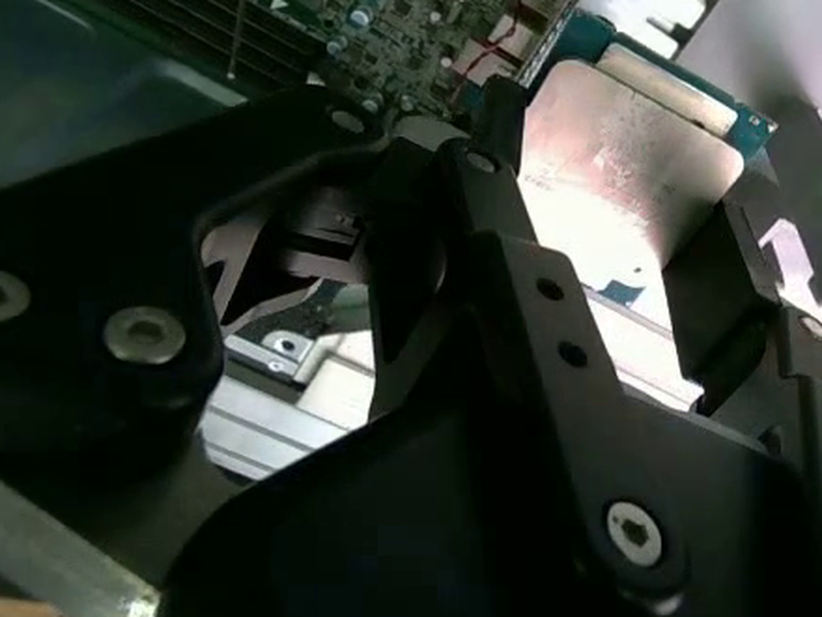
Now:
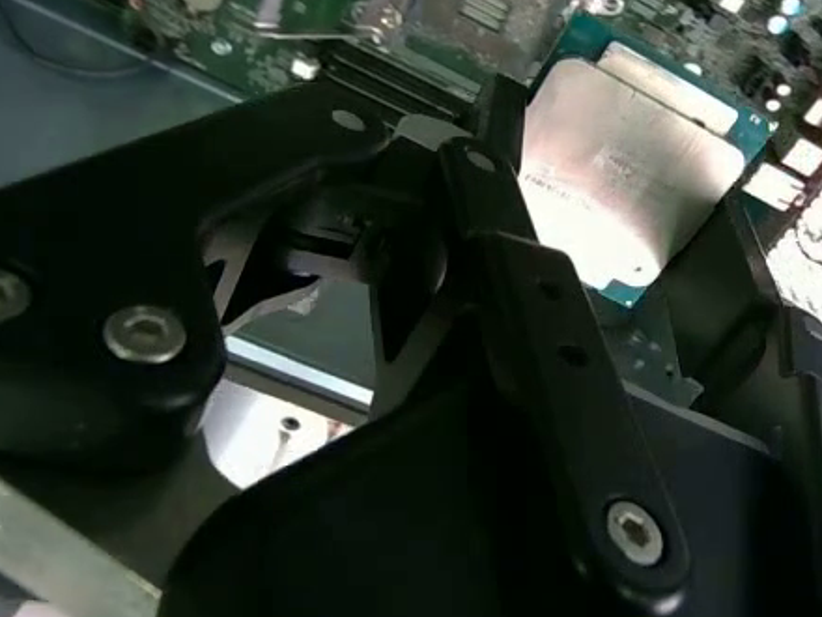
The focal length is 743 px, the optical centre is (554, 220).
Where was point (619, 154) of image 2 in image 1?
moved
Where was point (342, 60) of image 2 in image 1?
out of view
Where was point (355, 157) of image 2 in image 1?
on the gripper
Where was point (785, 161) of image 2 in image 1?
[494, 40]
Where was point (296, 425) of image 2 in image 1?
hidden
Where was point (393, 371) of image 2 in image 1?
on the gripper
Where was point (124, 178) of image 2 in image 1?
on the gripper
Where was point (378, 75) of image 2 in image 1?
out of view
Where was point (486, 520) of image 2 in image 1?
on the gripper
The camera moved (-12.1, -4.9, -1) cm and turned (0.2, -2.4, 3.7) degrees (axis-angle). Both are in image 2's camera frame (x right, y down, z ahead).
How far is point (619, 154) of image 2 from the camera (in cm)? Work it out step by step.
Match in image 1: it moved, so can't triangulate
Depth ≈ 14.7 cm
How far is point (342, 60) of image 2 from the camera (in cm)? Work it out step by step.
Match in image 1: out of view, so can't triangulate
Depth ≈ 33.8 cm
